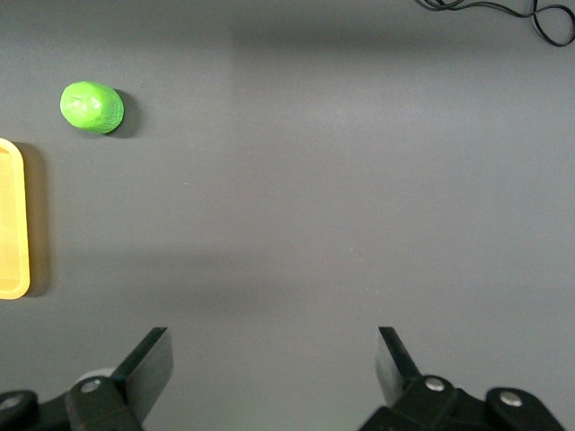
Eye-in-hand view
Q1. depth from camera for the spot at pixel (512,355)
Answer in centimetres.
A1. It's roughly 60.6 cm from the lens.

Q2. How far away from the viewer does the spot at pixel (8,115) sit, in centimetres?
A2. 55.2 cm from the camera.

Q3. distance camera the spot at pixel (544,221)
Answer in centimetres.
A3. That's 56.6 cm.

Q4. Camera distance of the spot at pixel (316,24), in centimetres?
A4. The spot at pixel (316,24) sits about 52.2 cm away.

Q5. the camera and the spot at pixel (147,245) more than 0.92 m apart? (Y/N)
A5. N

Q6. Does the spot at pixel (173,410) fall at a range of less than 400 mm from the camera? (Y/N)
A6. N

